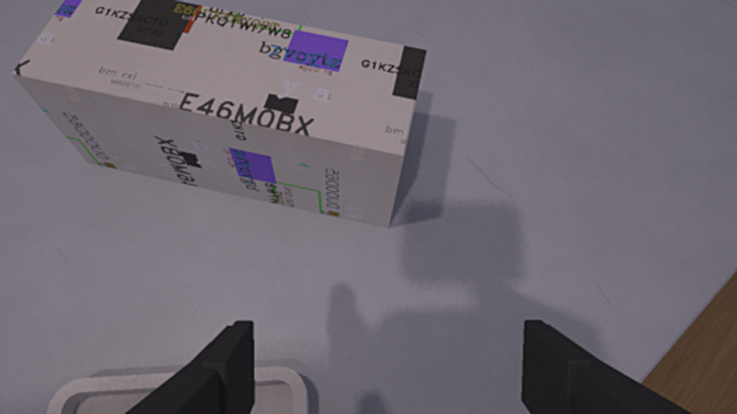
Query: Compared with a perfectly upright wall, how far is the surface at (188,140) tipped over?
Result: 0°
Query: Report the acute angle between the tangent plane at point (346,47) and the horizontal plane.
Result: 0°
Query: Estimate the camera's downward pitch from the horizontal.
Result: 63°
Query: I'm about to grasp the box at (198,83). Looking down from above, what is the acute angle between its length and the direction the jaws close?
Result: 13°
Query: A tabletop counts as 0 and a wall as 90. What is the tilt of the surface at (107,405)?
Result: 0°
